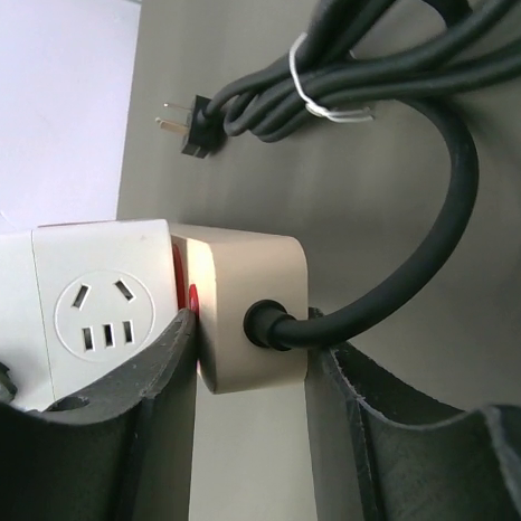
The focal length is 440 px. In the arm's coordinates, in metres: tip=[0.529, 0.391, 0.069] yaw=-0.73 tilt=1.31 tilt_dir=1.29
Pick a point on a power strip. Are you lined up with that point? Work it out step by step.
Power strip: pixel (244, 303)
Spot straight below the gripper: (358, 319)
Gap right in the image ≈ 0.023 m, after correcting for the viewing angle (in raw pixels, the point is left of the landing spot)
Gap up in the image ≈ 0.002 m
Image right, in the arm's axes = (cos(yaw), sin(yaw)) = (cos(-0.73), sin(-0.73)) = (0.745, -0.667)
Image up, in the arm's axes = (-sin(yaw), cos(yaw)) = (0.667, 0.745)
Move = gap right × image right + gap up × image up = 0.023 × (0.745, -0.667) + 0.002 × (0.667, 0.745) = (0.018, -0.014) m
New position = tip + move = (0.529, 0.391) + (0.018, -0.014) = (0.547, 0.377) m
Length of the move = √(0.018² + (-0.014)²) = 0.023 m
Lined up (within 0.02 m)? 0.023 ≥ 0.02, so no
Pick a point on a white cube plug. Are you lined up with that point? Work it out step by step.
White cube plug: pixel (77, 303)
Spot straight below the gripper: (358, 319)
Gap right in the image ≈ -0.020 m
Gap up in the image ≈ 0.003 m
Image right, in the arm's axes = (cos(yaw), sin(yaw)) = (cos(-0.73), sin(-0.73)) = (0.745, -0.667)
Image up, in the arm's axes = (-sin(yaw), cos(yaw)) = (0.667, 0.745)
Move = gap right × image right + gap up × image up = -0.020 × (0.745, -0.667) + 0.003 × (0.667, 0.745) = (-0.013, 0.016) m
New position = tip + move = (0.529, 0.391) + (-0.013, 0.016) = (0.516, 0.407) m
Length of the move = √((-0.013)² + 0.016²) = 0.021 m
Lined up (within 0.02 m)? 0.021 ≥ 0.02, so no
